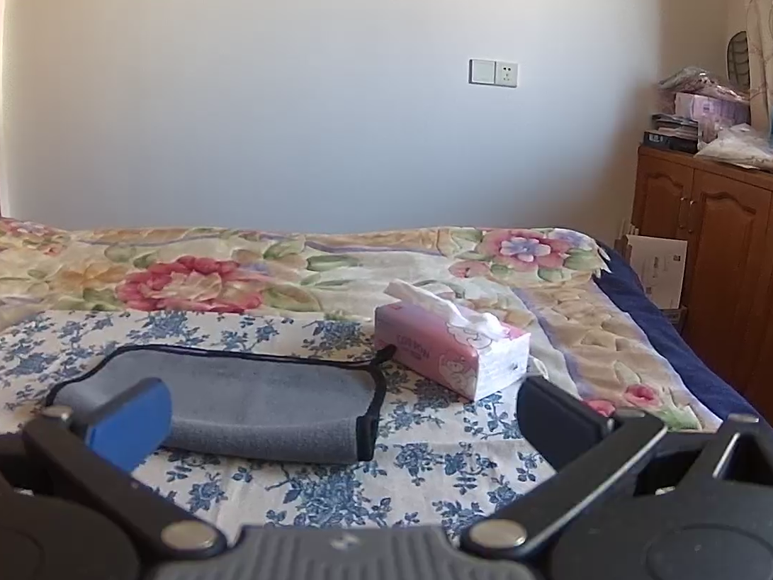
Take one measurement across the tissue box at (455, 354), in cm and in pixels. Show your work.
Real size ≈ 17.6 cm
Edges: (374, 337), (526, 370)
Size in the image = √((526 - 374)² + (370 - 337)²) = 156 px
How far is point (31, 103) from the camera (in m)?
1.78
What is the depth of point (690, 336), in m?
1.36
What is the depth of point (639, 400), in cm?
52.4
